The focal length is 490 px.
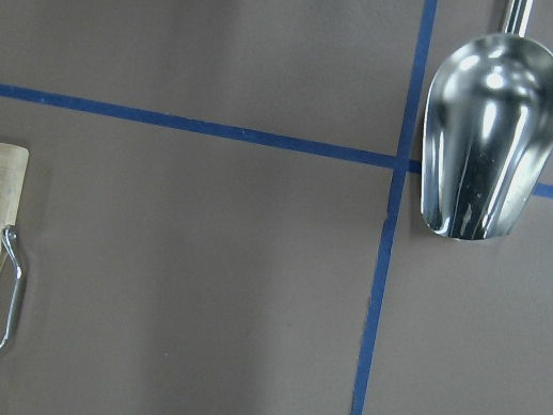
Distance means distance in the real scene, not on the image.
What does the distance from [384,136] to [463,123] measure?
0.197 feet

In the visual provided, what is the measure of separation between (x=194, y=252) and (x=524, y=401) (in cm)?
27.9

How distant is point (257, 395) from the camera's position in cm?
38.2

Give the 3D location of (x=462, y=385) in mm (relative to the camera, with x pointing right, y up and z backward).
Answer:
(143, -137, -373)

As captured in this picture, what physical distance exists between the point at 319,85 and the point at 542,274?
0.228 metres

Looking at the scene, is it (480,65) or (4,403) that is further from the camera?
(4,403)

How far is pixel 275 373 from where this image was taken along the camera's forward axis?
1.253ft

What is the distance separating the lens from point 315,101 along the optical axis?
15.33 inches

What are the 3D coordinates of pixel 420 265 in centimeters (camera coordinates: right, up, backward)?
(11.2, -4.5, -37.9)

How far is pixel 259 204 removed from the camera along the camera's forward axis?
388mm

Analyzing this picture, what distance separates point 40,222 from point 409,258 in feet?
0.955

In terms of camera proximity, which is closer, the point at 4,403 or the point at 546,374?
the point at 546,374

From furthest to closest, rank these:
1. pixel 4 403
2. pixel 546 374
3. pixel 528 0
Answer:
pixel 4 403 > pixel 546 374 > pixel 528 0

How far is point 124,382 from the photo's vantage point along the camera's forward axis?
0.389 meters

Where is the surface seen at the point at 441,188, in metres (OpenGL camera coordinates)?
(0.123, 0.014, -0.362)

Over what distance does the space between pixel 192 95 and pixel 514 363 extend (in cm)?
32.6

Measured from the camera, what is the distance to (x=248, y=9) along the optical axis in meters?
0.396

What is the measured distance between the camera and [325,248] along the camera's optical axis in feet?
1.259

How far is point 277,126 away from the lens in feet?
1.281

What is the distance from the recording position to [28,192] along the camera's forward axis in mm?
400

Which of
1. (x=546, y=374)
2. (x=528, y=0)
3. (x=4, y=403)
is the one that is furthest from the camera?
(x=4, y=403)

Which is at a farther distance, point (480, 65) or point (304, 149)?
point (304, 149)

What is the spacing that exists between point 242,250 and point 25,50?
0.237 m
